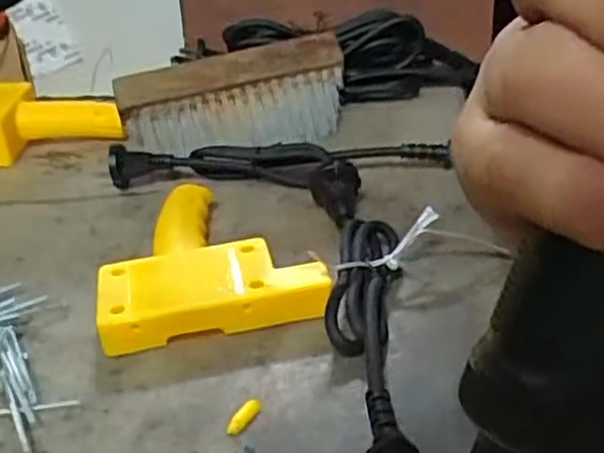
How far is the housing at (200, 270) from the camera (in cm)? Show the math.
Endpoints: (95, 314), (330, 270)
True span ≈ 14.6 cm
Span in pixels = √((330 − 95)² + (314 − 270)²) = 239 px
Focal length ≈ 720 px
Distance from the camera = focal length × true span / span in pixels = 720 × 14.6 / 239 = 44.0 cm
